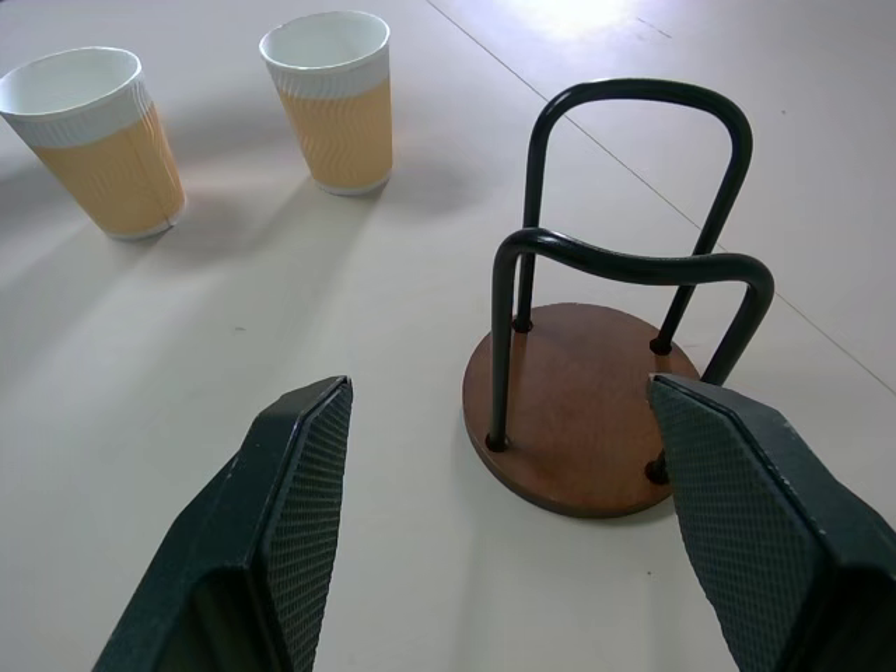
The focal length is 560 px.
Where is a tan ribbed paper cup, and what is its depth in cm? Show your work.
Position in the image: (107, 157)
Endpoints: (46, 164), (159, 125)
Apparent span = √((159 - 46)² + (164 - 125)²) = 120 px
Actual span ≈ 6.1 cm
Depth = focal length · actual span / apparent span = 560 · 6.1 / 120 = 28.5 cm
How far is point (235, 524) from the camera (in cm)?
6.2
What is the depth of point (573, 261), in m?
0.127
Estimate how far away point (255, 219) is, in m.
0.346
